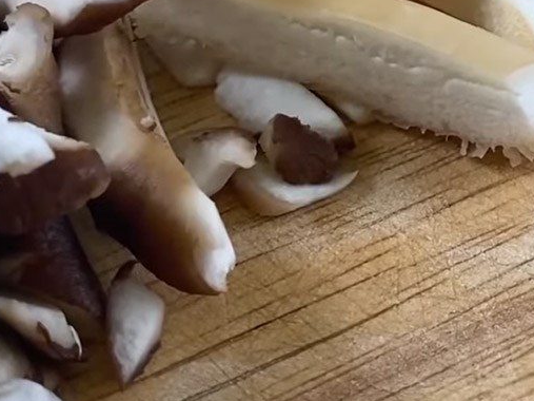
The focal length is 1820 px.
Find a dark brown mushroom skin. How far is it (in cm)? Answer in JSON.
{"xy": [300, 151], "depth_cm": 19.4}
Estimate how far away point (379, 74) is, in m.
0.20
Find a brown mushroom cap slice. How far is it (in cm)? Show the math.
Pixel: (141, 167)
Edges: (78, 38), (202, 291)
Apparent span = √((202 - 78)² + (291 - 38)²) = 282 px
Physical span ≈ 2.9 cm
Distance = focal length × physical span / apparent span = 1820 × 2.9 / 282 = 18.7 cm
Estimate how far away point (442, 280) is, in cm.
18.8
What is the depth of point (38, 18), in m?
0.19
